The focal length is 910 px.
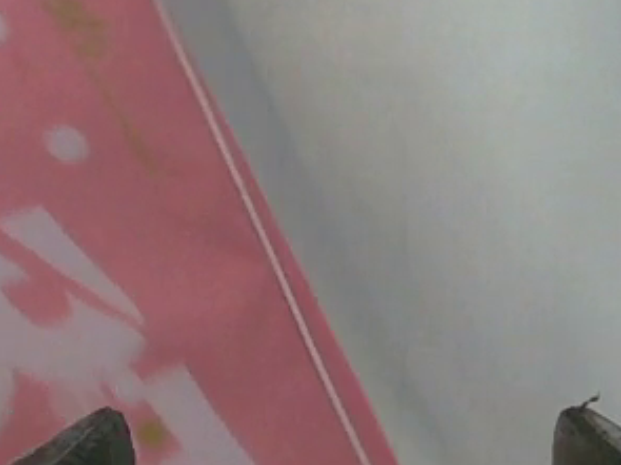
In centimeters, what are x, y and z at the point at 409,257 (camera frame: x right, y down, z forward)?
(4.4, 1.2, 40.4)

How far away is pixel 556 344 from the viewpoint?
367 millimetres

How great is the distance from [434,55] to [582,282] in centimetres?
11.9

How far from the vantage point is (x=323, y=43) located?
435 mm

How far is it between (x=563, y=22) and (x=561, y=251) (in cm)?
9.3

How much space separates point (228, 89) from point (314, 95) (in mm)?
51

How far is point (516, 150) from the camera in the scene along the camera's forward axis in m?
0.381

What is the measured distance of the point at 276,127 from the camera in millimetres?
446

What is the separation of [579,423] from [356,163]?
0.974 feet

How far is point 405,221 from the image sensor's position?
0.406 metres

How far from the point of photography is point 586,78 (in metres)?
0.367

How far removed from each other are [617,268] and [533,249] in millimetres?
36

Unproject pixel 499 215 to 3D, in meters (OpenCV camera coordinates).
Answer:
(0.080, -0.007, 0.383)

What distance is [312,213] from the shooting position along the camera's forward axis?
43.2 cm

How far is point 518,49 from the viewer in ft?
1.258

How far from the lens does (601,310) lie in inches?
14.11

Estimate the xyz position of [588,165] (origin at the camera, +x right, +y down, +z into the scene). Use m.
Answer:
(0.112, -0.027, 0.365)

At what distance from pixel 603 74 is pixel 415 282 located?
11.7 centimetres
